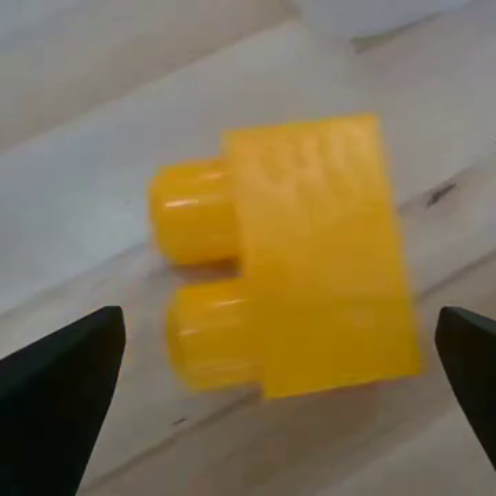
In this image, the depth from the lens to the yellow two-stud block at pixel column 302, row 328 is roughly 0.10 m.
